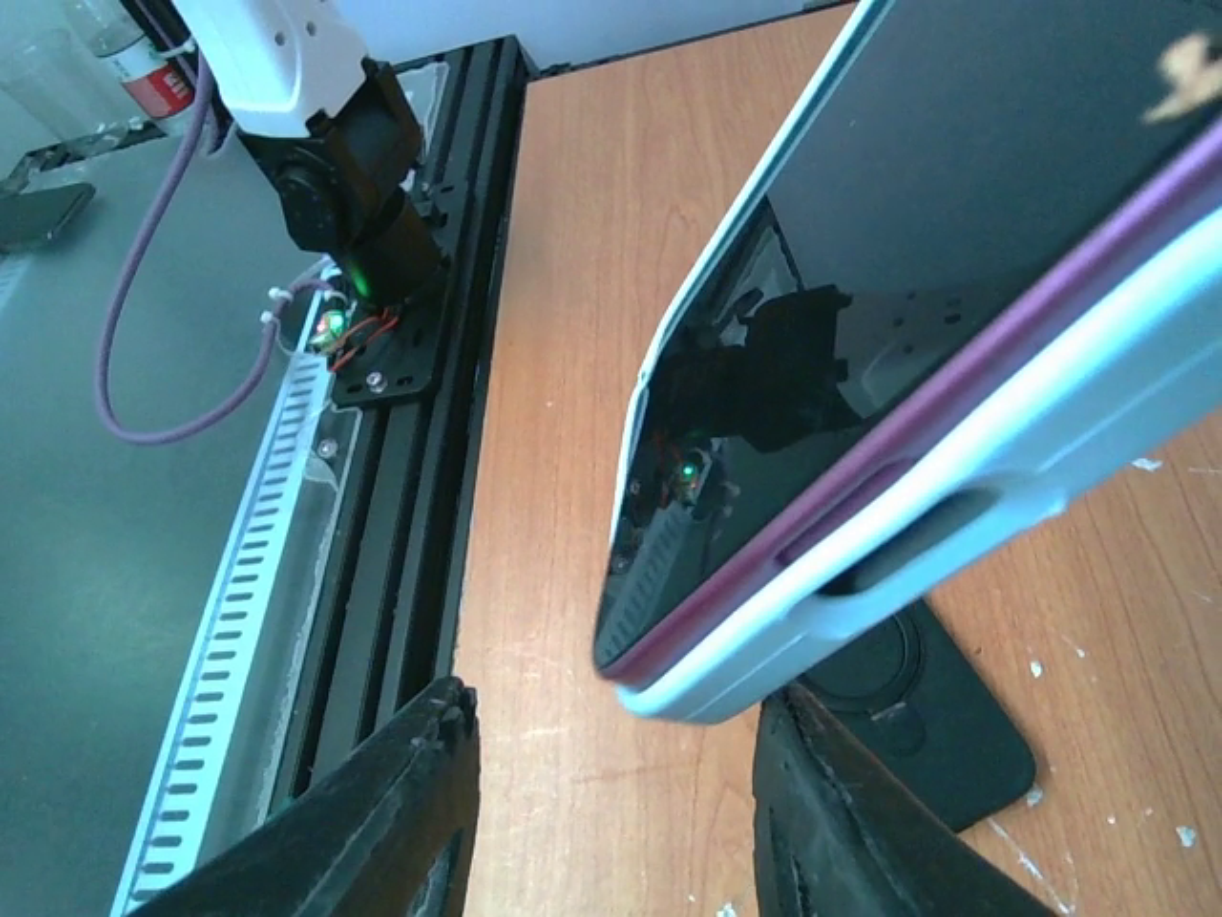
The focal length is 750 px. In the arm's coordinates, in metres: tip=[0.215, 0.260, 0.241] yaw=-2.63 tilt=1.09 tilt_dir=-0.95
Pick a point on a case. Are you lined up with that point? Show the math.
Case: at (993, 459)
Going straight down, the gripper lands at: (622, 709)
Offset right in the image ≈ 0.037 m
Offset up in the image ≈ 0.002 m
Image right, in the arm's axes = (cos(yaw), sin(yaw)) = (cos(-2.63), sin(-2.63)) = (-0.872, -0.490)
Image up, in the arm's axes = (-sin(yaw), cos(yaw)) = (0.490, -0.872)
Move = offset right × image right + offset up × image up = 0.037 × (-0.872, -0.490) + 0.002 × (0.490, -0.872) = (-0.031, -0.020) m
New position = tip + move = (0.215, 0.260) + (-0.031, -0.020) = (0.184, 0.240) m
Length of the move = √((-0.031)² + (-0.020)²) = 0.037 m
Lined up (within 0.02 m)? 0.037 ≥ 0.02, so no
